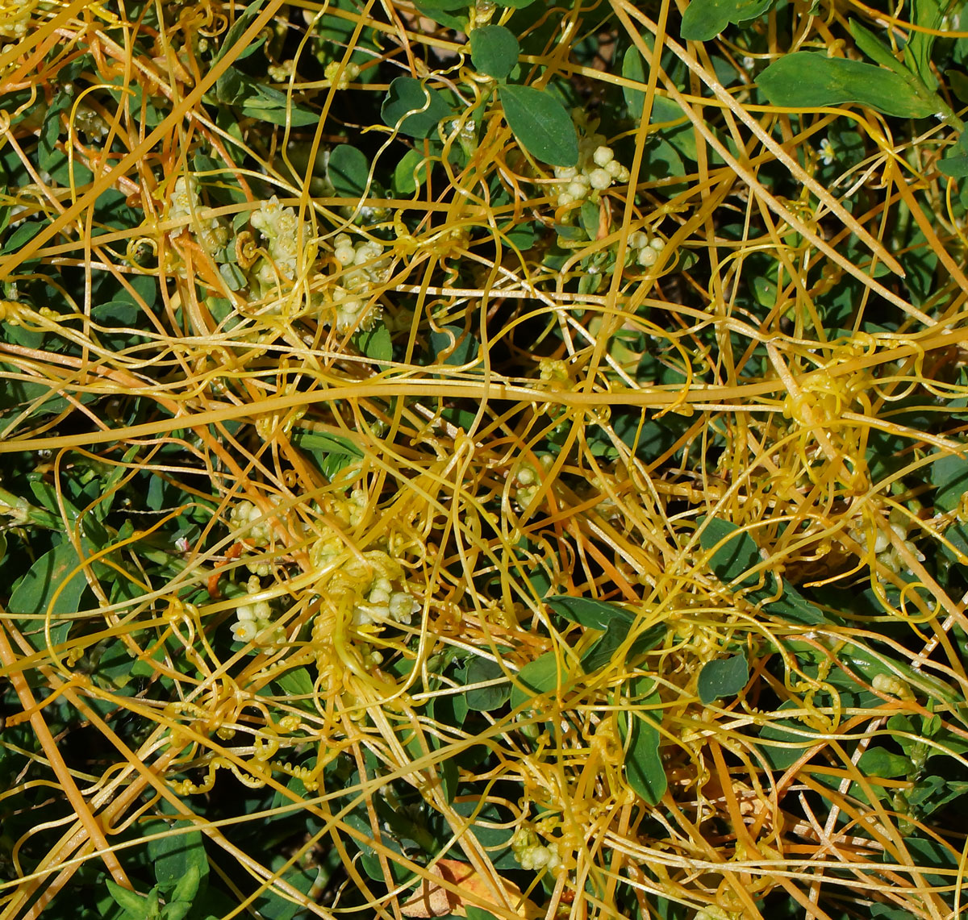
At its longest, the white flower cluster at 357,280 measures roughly 1.1 centimetres.
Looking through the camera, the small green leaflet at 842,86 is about 16.7 centimetres away.
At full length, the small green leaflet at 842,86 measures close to 2.2 centimetres.
